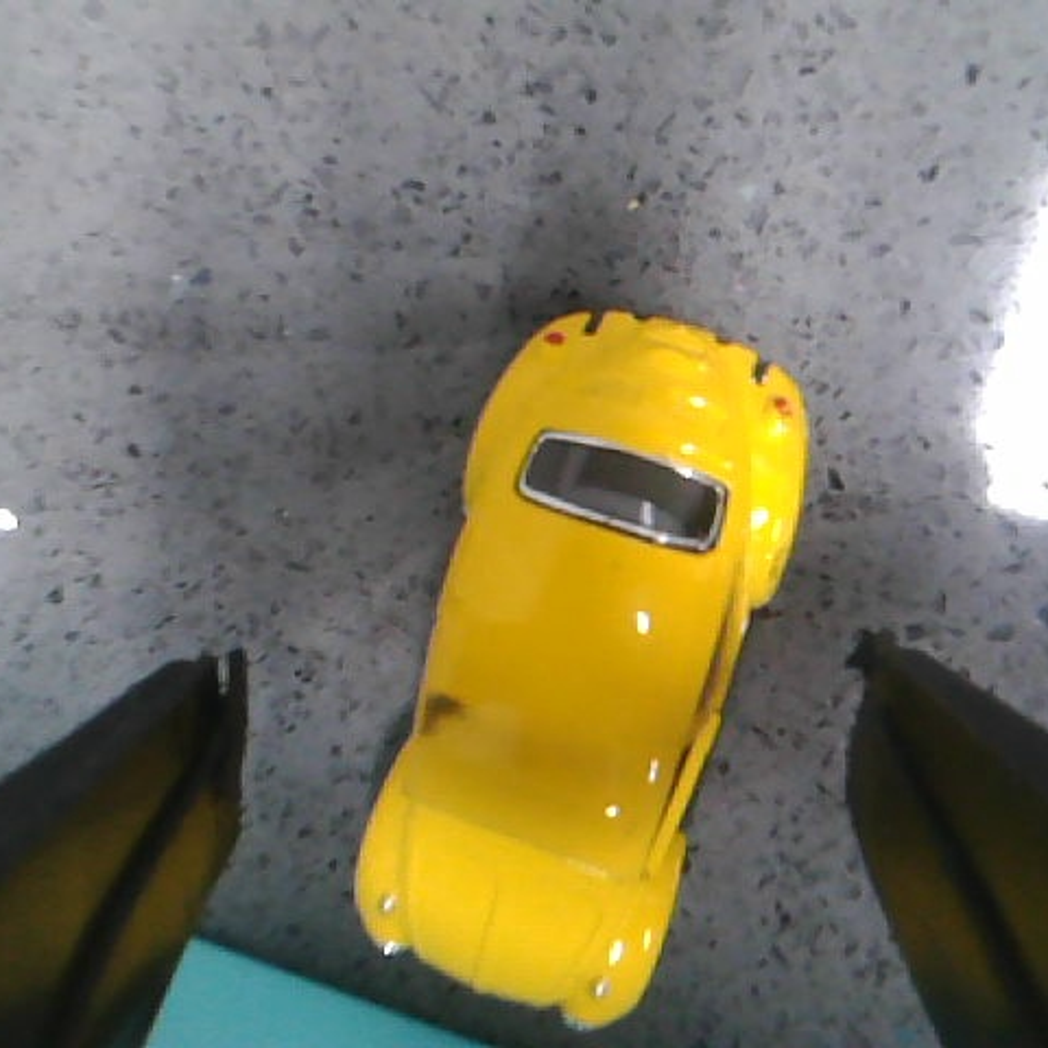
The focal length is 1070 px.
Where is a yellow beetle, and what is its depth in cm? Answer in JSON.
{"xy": [642, 448], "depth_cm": 13.3}
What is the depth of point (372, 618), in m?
0.18
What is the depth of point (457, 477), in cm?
17.1
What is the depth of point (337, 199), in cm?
16.9
